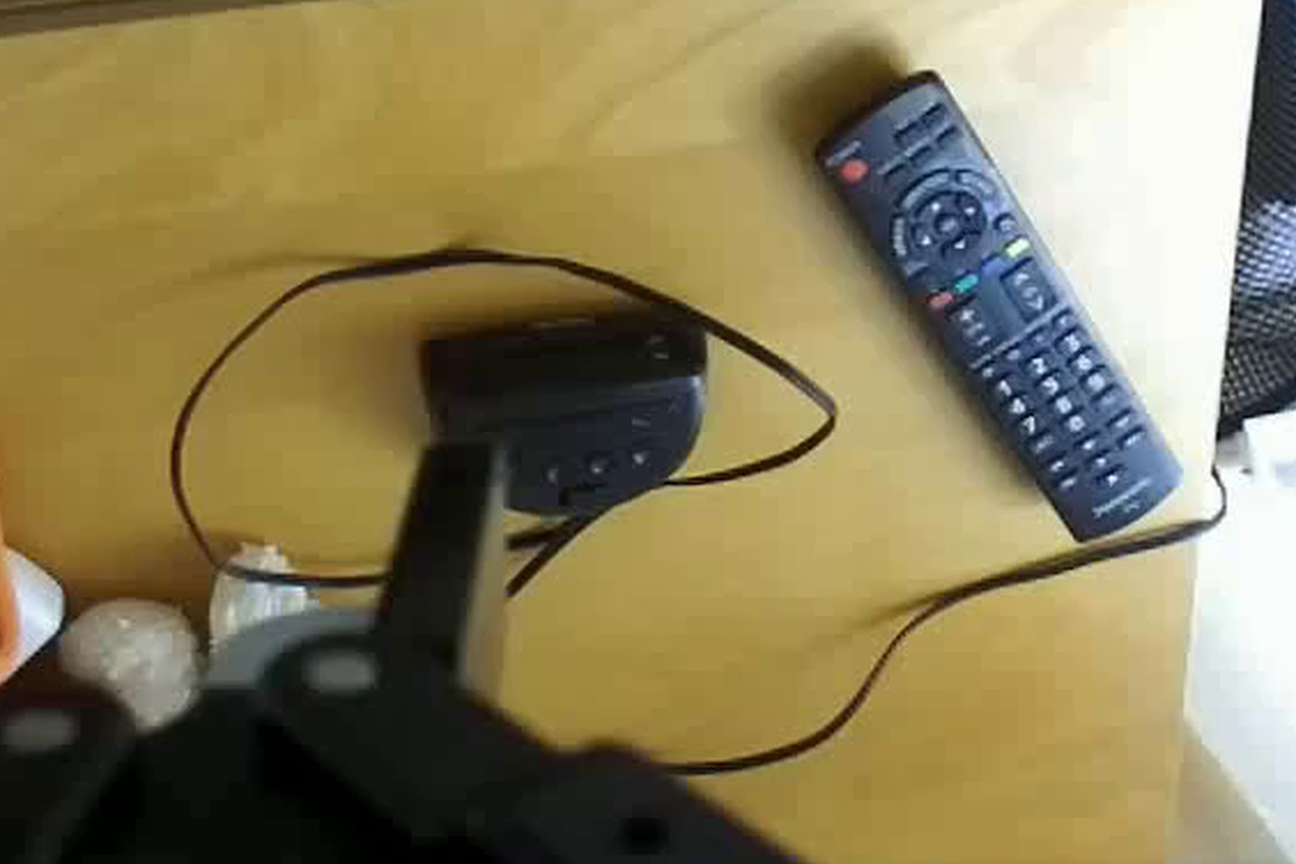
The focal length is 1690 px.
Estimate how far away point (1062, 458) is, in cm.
63.3
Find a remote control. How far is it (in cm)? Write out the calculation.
Position in the image: (924, 191)
Endpoints: (942, 350), (1061, 274)
Size in pixels = sqrt((1061 - 942)**2 + (350 - 274)**2) = 141 px
Actual size ~ 4.9 cm
Distance = focal length * actual size / size in pixels = 1690 * 4.9 / 141 = 58.7 cm
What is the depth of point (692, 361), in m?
0.58
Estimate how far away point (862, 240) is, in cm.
60.8
